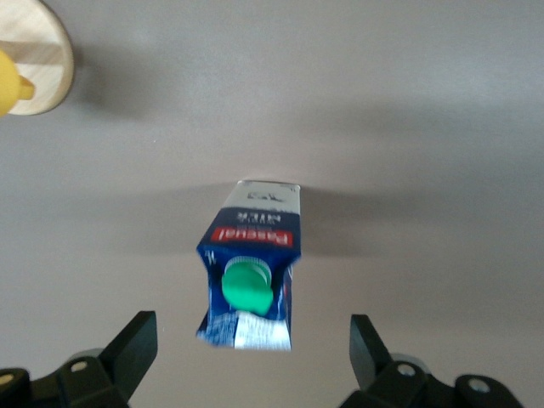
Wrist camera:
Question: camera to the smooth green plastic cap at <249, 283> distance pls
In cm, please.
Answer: 21.0

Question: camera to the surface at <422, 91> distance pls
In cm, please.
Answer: 35.7

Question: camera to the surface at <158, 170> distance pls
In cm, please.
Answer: 39.7

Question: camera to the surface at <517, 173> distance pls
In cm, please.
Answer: 38.0

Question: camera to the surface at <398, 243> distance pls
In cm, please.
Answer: 41.3

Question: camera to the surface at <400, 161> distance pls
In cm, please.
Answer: 38.1

